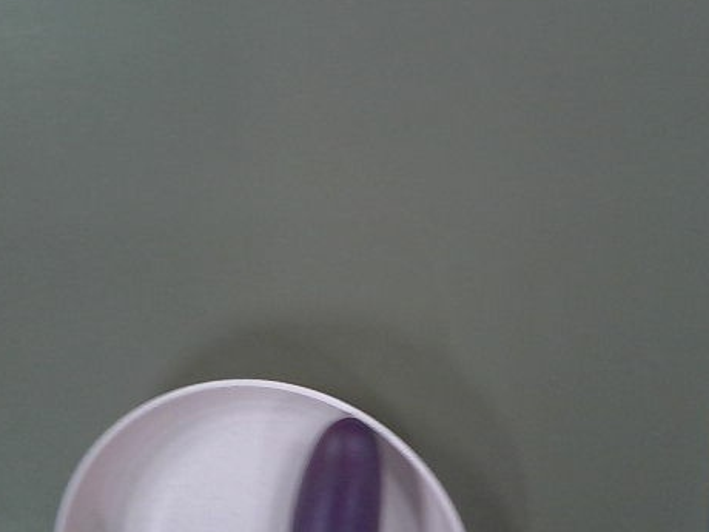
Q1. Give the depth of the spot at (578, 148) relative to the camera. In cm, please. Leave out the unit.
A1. 30.1

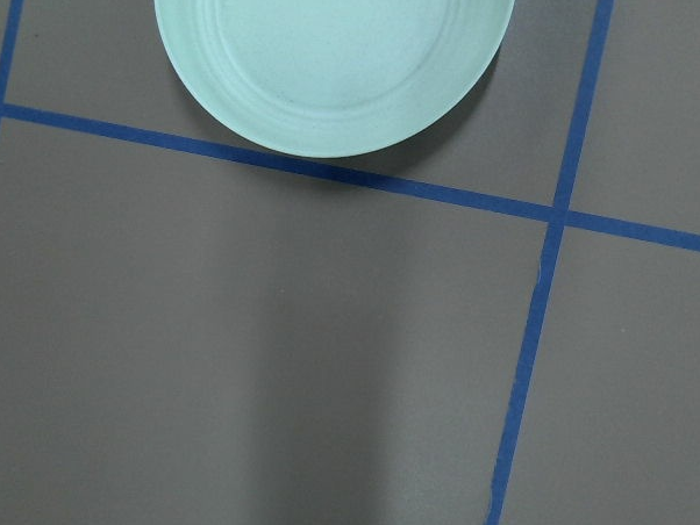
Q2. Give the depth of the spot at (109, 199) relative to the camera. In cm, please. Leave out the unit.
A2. 38.4

